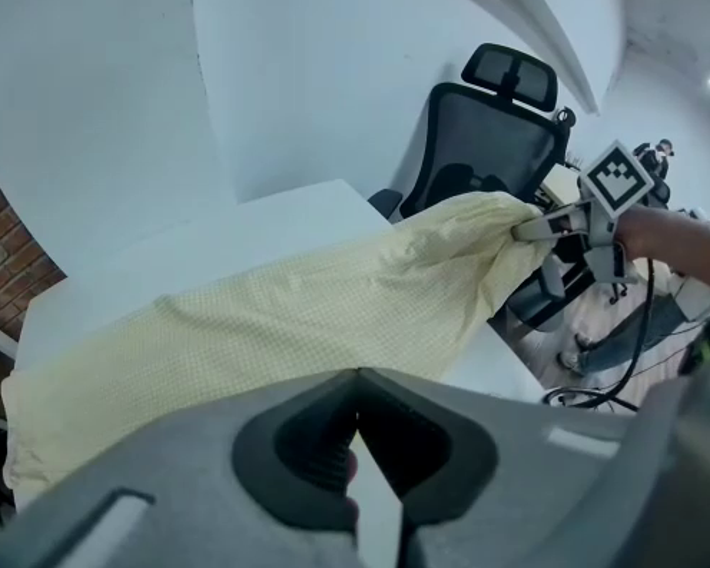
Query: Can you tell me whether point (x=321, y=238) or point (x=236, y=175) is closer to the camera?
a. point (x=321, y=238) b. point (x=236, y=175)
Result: a. point (x=321, y=238)
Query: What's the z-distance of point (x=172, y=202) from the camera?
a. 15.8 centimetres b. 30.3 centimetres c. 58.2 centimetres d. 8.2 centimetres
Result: b. 30.3 centimetres
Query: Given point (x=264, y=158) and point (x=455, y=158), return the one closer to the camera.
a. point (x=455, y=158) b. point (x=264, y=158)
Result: b. point (x=264, y=158)
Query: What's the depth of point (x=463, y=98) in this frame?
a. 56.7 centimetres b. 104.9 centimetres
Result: a. 56.7 centimetres
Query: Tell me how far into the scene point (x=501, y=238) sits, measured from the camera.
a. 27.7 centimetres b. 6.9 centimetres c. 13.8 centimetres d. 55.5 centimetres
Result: a. 27.7 centimetres
